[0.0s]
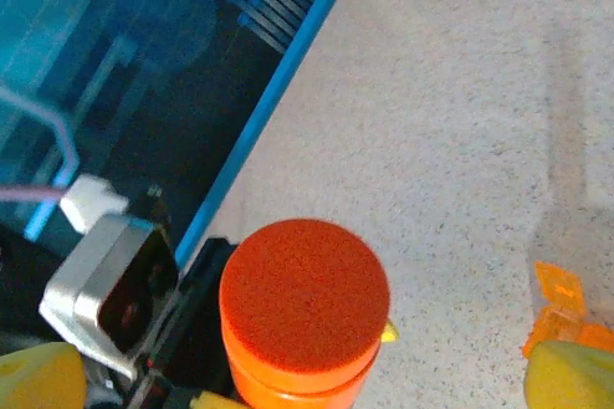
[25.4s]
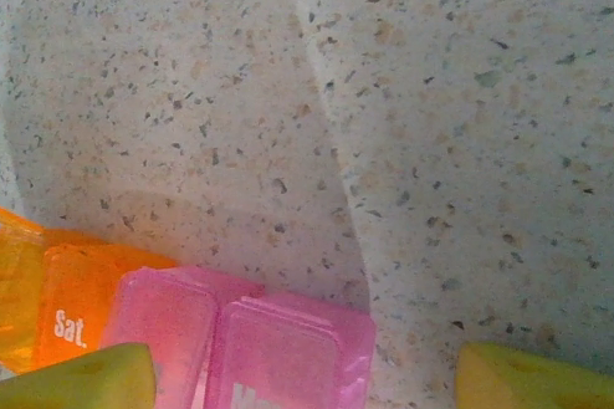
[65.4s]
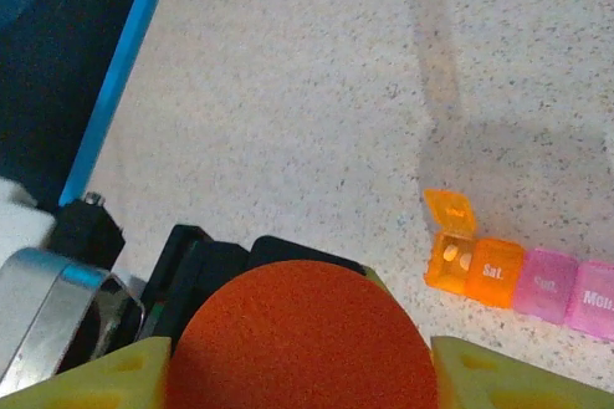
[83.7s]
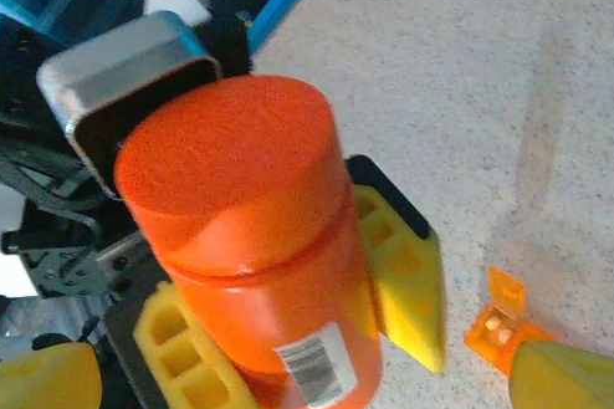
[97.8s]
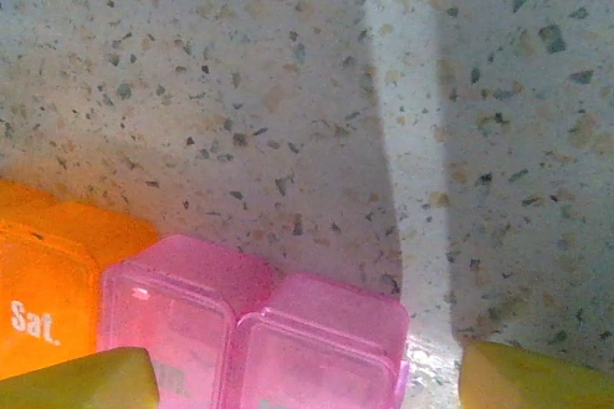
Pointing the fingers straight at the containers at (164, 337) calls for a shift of 25 mm left and 9 mm up.
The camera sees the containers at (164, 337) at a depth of 87 mm.
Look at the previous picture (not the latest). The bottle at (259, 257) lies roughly 23 mm from the fingertips.
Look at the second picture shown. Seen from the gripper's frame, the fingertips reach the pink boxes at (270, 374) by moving 6 mm left, 2 mm down and 0 mm forward.
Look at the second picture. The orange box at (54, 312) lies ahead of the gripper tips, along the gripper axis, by 28 mm.
